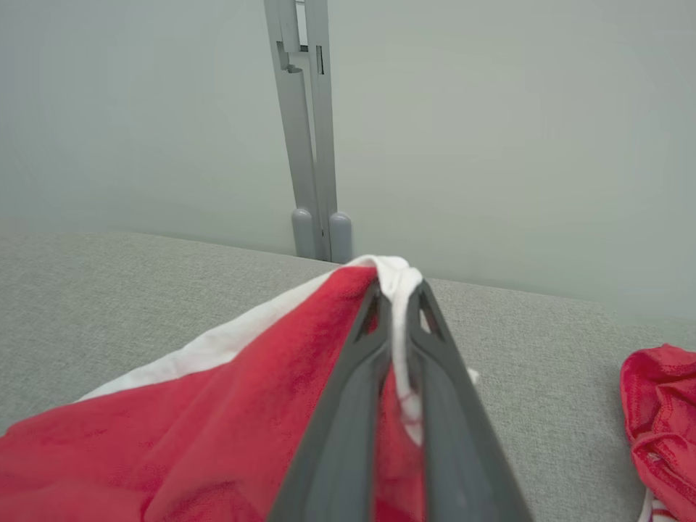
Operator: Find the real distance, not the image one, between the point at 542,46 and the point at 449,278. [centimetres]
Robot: I'd say 39.7 cm.
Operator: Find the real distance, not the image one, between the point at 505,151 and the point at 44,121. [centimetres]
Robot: I'd say 80.6 cm.
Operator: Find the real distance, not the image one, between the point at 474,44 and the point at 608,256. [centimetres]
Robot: I'd say 39.6 cm.
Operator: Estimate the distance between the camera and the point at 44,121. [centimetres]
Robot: 68.6 cm, roughly.
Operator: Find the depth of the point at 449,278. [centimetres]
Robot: The depth is 66.7 cm.
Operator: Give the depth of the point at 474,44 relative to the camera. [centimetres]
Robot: Close to 41.9 cm.
